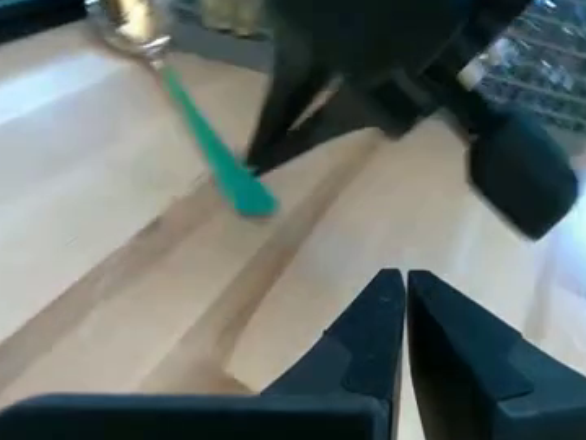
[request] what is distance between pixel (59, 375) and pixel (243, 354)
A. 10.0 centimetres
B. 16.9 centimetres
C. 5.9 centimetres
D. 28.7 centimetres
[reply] C. 5.9 centimetres
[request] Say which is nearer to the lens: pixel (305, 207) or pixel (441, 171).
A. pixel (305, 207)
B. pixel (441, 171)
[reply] A. pixel (305, 207)
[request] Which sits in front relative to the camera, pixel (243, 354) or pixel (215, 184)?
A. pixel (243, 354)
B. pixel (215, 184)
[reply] A. pixel (243, 354)
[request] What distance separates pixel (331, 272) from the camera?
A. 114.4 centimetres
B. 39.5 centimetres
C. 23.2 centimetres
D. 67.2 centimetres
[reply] C. 23.2 centimetres
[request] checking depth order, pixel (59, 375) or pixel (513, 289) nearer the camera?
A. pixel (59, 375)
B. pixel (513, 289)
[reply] A. pixel (59, 375)
